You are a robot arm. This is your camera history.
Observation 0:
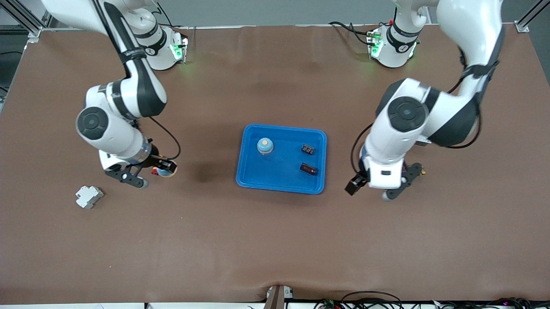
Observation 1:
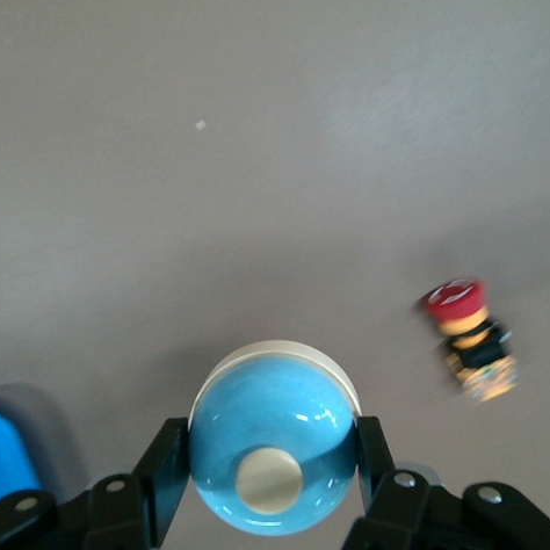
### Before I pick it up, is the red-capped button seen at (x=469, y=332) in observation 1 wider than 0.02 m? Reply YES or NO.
YES.

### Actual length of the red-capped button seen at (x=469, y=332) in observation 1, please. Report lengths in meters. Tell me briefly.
Roughly 0.084 m at its longest.

